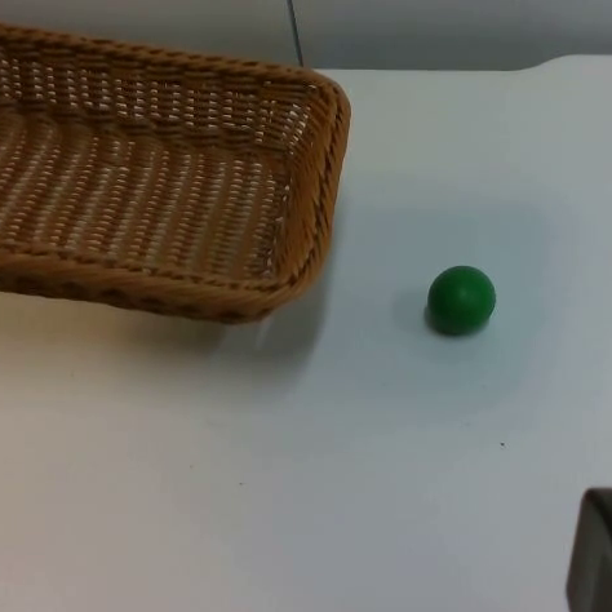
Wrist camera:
Is the breadth of the ball smaller than 11 cm? (Y/N)
Y.
Which is further into the scene, the basket or the ball? Answer in a sentence.
The basket sits farther back.
Distance of the ball at pixel (462,301) relative to the basket at pixel (116,178)? Tell me briefly.
Approximately 28.4 cm.
